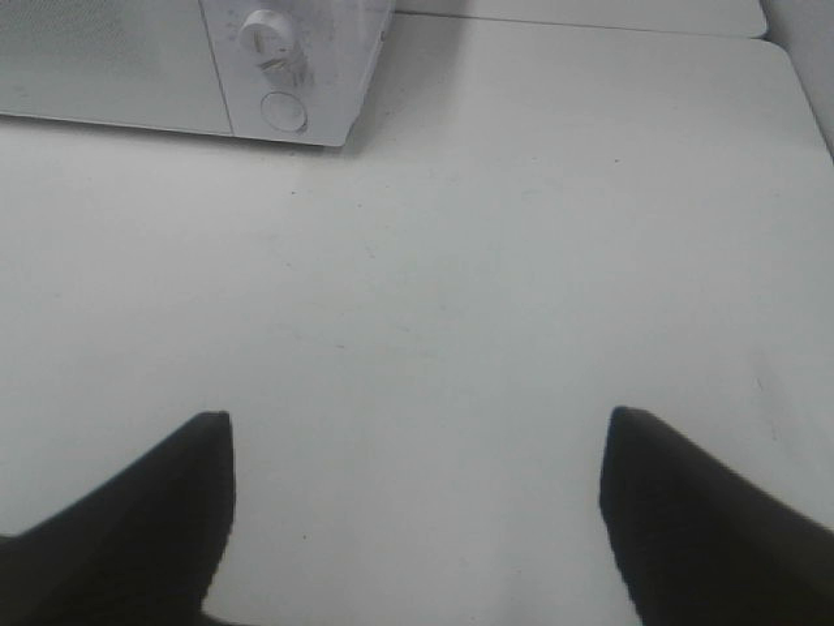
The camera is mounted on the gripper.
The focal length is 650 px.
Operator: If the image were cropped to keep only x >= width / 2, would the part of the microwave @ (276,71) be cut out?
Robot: yes
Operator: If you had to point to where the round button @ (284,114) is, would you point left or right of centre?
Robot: left
